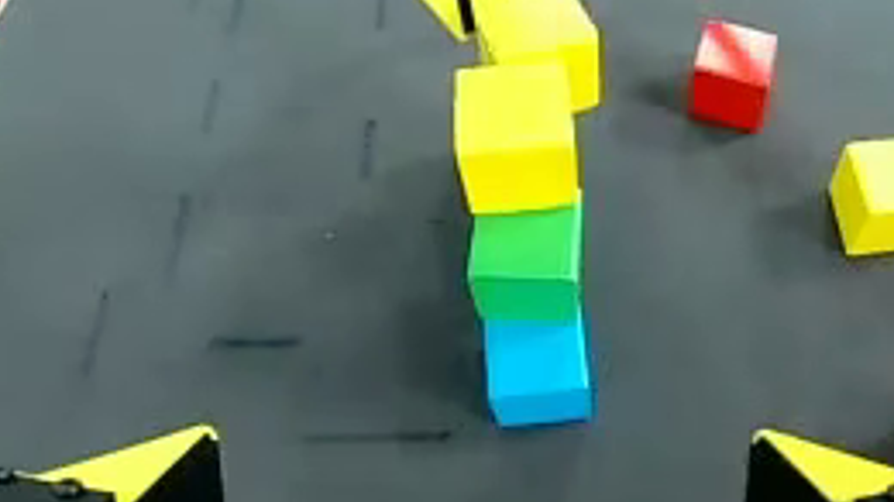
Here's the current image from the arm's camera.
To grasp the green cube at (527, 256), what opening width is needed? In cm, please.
3.0 cm.
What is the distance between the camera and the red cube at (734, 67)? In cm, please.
26.2 cm.
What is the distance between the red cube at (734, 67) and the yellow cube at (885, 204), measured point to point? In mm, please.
79 mm.
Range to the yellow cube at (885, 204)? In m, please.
0.218 m.
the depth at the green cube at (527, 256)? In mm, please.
195 mm.
